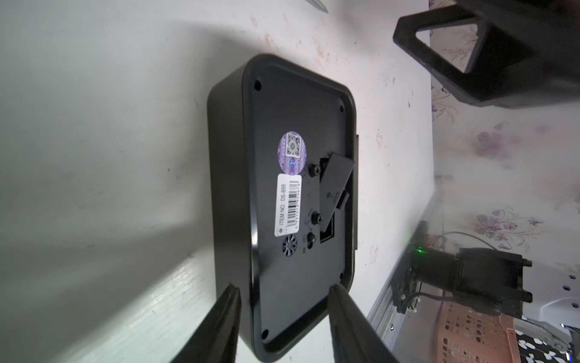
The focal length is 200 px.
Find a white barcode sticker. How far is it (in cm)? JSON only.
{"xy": [288, 188], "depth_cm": 11.0}
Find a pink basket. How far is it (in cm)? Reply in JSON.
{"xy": [474, 337], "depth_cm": 58.0}
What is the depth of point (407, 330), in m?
0.426
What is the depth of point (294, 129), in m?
0.112
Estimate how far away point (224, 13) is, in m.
0.118
